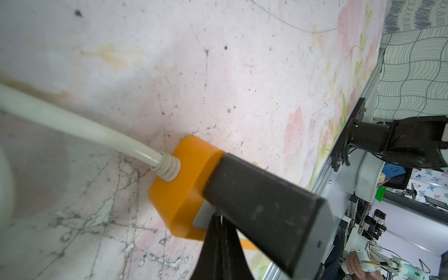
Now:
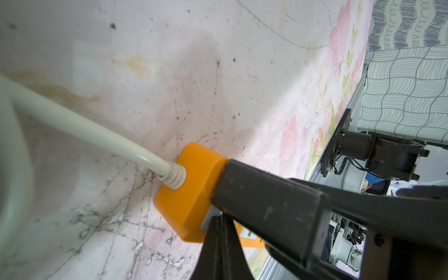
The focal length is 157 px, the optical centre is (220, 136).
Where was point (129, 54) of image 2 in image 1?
[100, 44]
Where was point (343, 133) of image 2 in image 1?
[356, 124]
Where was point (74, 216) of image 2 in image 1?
[52, 220]
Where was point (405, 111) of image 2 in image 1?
[428, 98]
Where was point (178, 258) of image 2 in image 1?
[174, 258]
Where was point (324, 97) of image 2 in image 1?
[334, 86]
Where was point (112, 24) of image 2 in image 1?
[77, 11]
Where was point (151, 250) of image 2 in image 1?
[143, 251]
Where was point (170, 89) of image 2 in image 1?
[152, 82]
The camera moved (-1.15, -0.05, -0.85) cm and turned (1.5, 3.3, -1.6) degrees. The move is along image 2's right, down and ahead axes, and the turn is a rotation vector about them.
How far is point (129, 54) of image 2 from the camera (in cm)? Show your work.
In image 1: (100, 44)
Lens distortion: small, but non-square pixels can throw off triangulation
Estimated depth ≈ 7.3 cm
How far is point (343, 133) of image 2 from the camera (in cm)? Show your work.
In image 1: (356, 124)
Lens distortion: small
With the camera's turn undone = (356, 124) rotated by (-1.5, -3.3, 1.6) degrees = (341, 132)
Shift in x = 341 − 343 = -2 px, too small to triangulate
Estimated depth ≈ 40.7 cm
